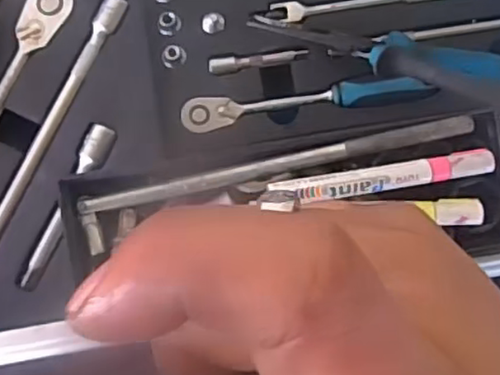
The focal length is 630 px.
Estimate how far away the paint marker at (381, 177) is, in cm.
38.3
